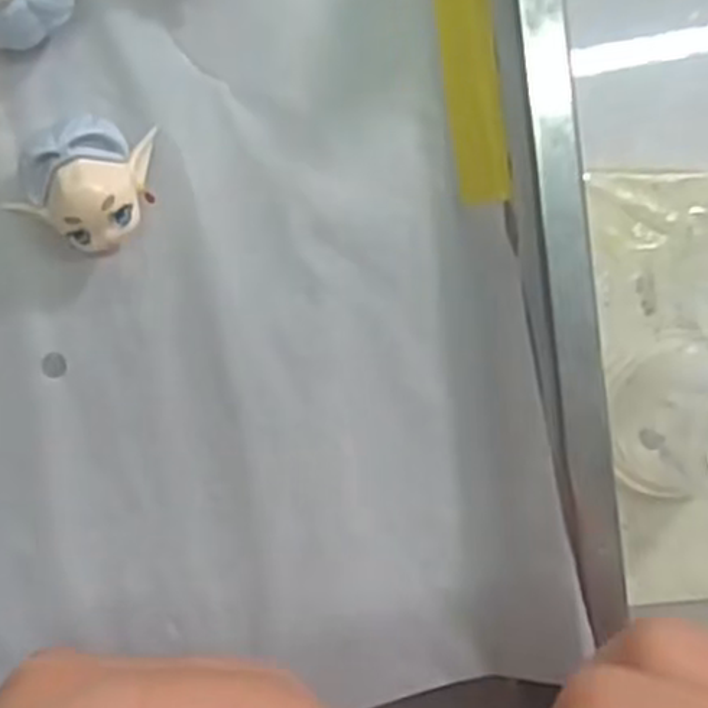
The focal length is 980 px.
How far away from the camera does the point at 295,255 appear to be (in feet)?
0.751

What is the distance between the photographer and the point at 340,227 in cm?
23.0

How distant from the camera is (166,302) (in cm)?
22.5

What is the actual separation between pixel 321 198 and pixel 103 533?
0.312ft

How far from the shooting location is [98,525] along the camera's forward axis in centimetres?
23.0

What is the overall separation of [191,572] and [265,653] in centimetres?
2.7

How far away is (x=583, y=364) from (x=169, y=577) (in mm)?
108

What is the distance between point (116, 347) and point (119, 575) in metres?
0.055

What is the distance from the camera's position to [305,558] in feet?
0.777

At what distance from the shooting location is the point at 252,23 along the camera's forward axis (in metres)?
0.222

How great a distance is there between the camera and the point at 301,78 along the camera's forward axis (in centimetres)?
22.6

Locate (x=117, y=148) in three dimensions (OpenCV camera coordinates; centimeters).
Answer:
(-5.1, -4.5, 20.8)

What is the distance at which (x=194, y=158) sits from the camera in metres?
0.222

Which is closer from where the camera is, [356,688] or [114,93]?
[114,93]

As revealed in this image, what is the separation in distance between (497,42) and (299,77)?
0.045 metres

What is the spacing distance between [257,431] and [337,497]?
1.01 inches

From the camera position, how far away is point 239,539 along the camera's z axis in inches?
9.19

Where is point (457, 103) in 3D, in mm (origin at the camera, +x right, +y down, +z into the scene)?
(23, -57, 227)

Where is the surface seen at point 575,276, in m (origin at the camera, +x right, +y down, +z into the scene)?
(0.048, -0.017, 0.221)
